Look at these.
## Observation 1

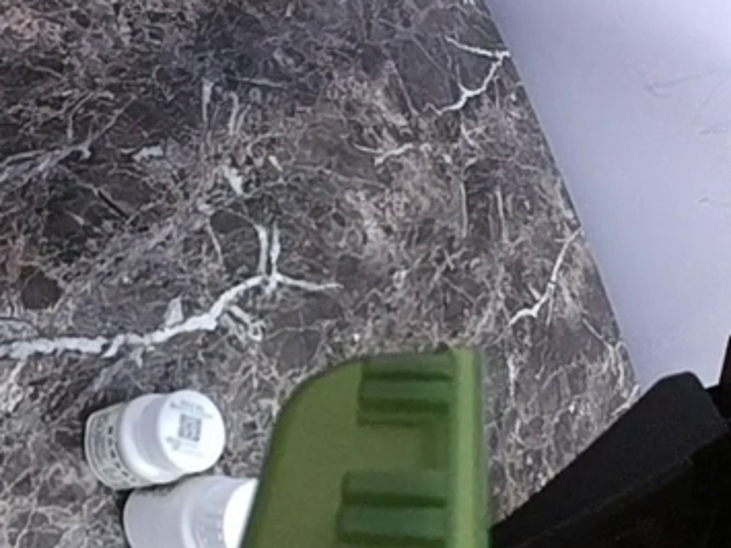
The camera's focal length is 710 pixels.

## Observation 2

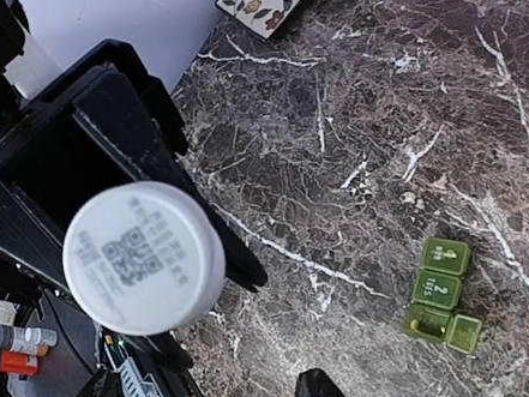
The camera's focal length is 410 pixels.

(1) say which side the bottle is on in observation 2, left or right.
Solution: Left
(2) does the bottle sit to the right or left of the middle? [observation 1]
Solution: Left
